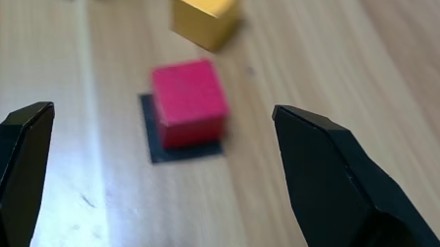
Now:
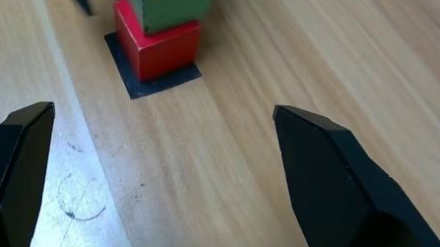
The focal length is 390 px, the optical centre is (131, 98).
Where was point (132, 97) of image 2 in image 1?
[152, 162]
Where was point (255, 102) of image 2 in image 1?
[272, 190]
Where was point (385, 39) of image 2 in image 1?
[423, 153]
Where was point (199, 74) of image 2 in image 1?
[223, 155]
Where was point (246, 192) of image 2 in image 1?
out of view
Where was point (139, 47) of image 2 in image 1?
[167, 123]
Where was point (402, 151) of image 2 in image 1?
out of view
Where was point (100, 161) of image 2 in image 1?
[108, 220]
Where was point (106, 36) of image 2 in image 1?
[140, 96]
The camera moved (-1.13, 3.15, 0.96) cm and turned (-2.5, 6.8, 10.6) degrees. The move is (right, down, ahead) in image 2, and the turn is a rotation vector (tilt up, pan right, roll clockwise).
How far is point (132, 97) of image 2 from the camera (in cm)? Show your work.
In image 1: (152, 162)
Lens distortion: small
Corrected for the turn = (152, 162) rotated by (2.5, -6.8, -10.6) degrees = (116, 144)
Parallax in y = 144 - 97 = 47 px
Pixels from centre = 144 - 98 = 46 px
Depth = (focal length · move down - pixels from centre · move ahead) / parallax = (390 · 3.15 - 46 · 0.96) / 47 = (1228.5 - 44.16) / 47 = 1184.34 / 47 = 25.2 cm
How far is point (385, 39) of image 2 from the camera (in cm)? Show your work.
In image 1: (423, 153)
Lens distortion: small
Corrected for the turn = (423, 153) rotated by (2.5, -6.8, -10.6) degrees = (359, 86)
Parallax in y = 86 - 39 = 47 px
Pixels from centre = 86 - 98 = -12 px
Depth = (focal length · move down - pixels from centre · move ahead) / parallax = (390 · 3.15 - (-12) · 0.96) / 47 = (1228.5 - (-11.52)) / 47 = 1240.02 / 47 = 26.4 cm
